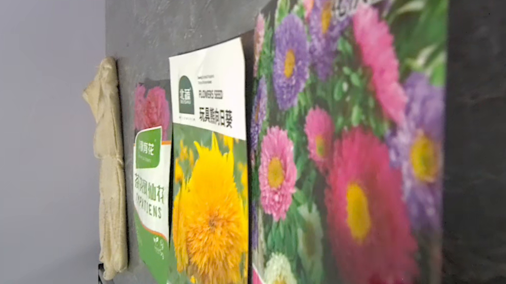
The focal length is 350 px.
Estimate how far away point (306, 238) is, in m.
0.11
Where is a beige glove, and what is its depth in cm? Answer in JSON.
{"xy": [102, 90], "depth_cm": 45.6}
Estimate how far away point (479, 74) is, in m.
0.08
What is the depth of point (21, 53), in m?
0.50
